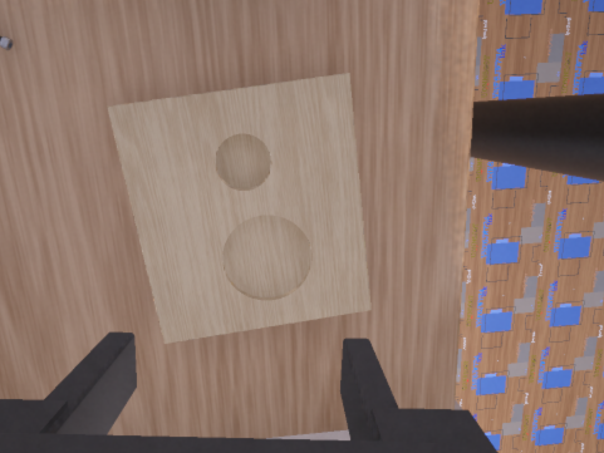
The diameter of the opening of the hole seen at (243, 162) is 3.2 centimetres.
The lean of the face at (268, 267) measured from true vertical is 90 deg.
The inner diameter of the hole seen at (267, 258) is 5.4 centimetres.
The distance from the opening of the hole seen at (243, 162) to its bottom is 0.8 centimetres.
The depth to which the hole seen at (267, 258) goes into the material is 0.5 centimetres.
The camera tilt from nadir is 15 deg.
